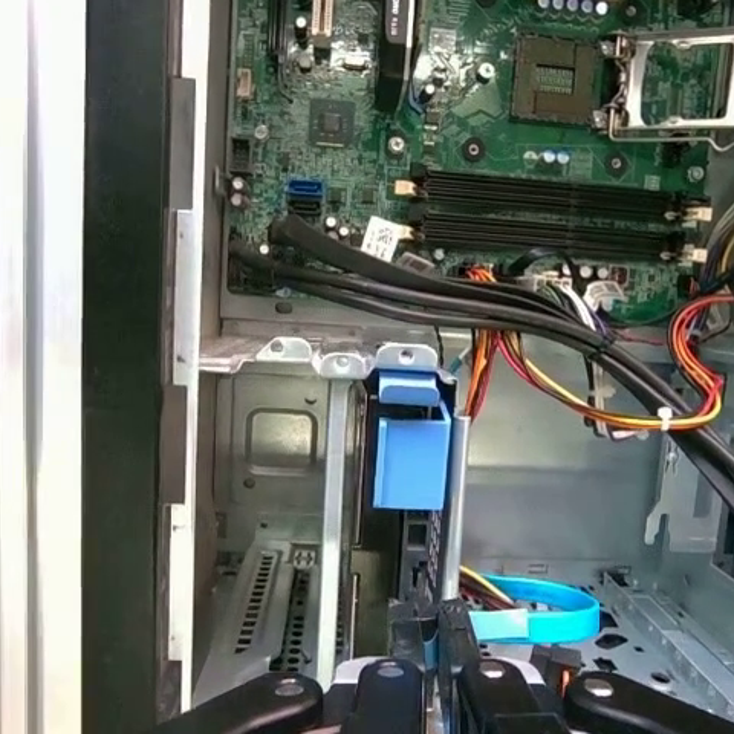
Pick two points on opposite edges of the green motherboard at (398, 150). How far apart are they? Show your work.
Physical size ≈ 24.3 cm
Edge pixels: (228, 146), (707, 160)
Apparent size = √((707 - 228)² + (160 - 146)²) = 479 px
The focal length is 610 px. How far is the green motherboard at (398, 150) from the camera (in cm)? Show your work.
Depth = focal length × physical size / apparent size = 610 × 24.3 / 479 = 30.9 cm
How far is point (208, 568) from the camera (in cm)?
28.0
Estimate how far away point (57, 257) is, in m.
0.144
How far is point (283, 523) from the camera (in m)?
0.329
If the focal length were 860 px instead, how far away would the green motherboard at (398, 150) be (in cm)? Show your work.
Depth = focal length × physical size / apparent size = 860 × 24.3 / 479 = 43.6 cm
